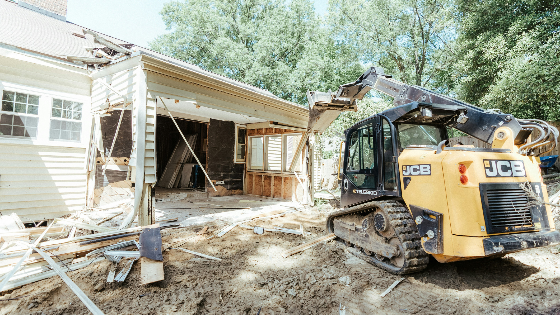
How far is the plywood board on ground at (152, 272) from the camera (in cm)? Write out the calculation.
Opposite edges: (145, 257), (145, 284)
Actual size: about 32.2 cm
Size in pixels = 284 - 257 = 27 px
Focal length: about 250 px
Distance = focal length * actual size / size in pixels = 250 * 32.2 / 27 = 298.1 cm
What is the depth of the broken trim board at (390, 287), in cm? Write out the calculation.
Opposite edges: (381, 296), (403, 277)
Actual size: about 36.2 cm
Size in pixels = sqrt((403 - 381)^2 + (296 - 277)^2) = 29 px
Distance = focal length * actual size / size in pixels = 250 * 36.2 / 29 = 312.1 cm
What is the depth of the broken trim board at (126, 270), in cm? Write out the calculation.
Opposite edges: (134, 259), (117, 281)
Actual size: about 34.1 cm
Size in pixels = sqrt((134 - 117)^2 + (281 - 259)^2) = 28 px
Distance = focal length * actual size / size in pixels = 250 * 34.1 / 28 = 304.5 cm
